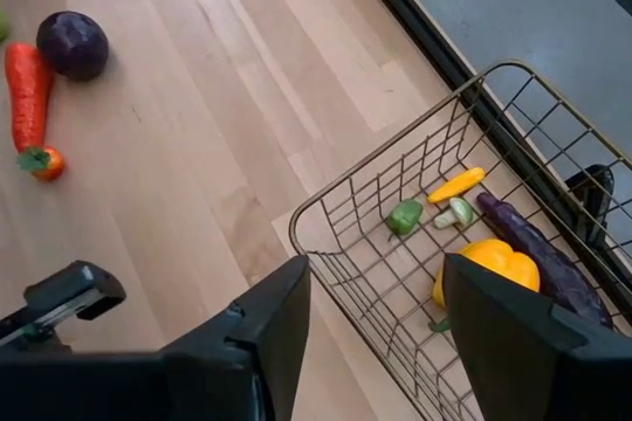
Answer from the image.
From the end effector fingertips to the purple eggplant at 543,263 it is 276 millimeters.
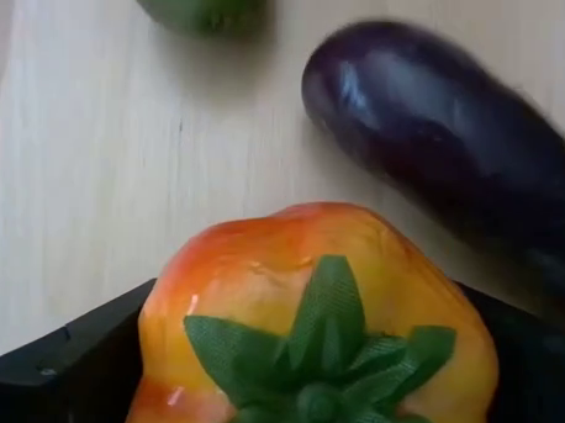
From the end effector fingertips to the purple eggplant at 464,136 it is 59 millimeters.
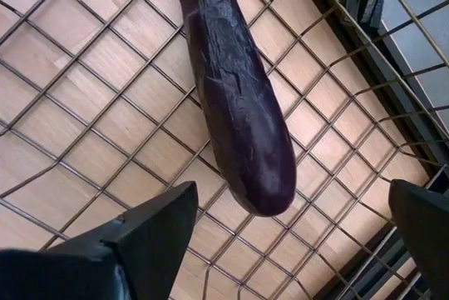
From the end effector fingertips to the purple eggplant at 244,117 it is 51 millimeters.
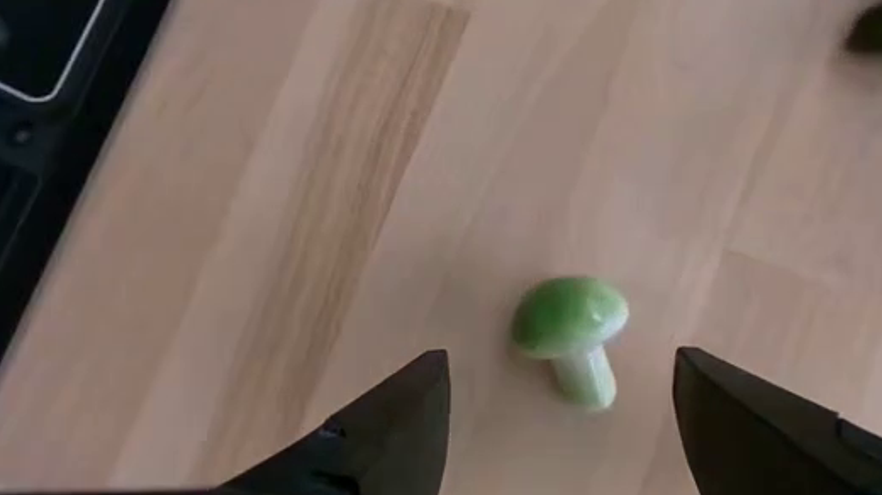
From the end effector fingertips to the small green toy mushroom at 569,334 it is 25 millimeters.
